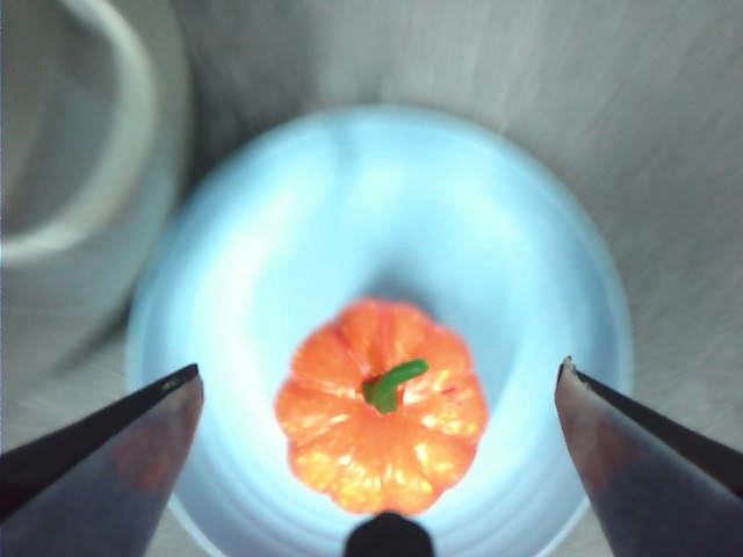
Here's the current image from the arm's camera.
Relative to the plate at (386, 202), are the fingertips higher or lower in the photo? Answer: Lower
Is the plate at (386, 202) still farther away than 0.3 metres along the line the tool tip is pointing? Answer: No
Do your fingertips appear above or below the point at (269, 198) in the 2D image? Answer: Below
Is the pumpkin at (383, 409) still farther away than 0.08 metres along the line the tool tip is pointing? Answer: No
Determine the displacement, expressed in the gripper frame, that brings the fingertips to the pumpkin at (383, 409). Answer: 0.001 metres right, then 0.034 metres down, then 0.035 metres forward
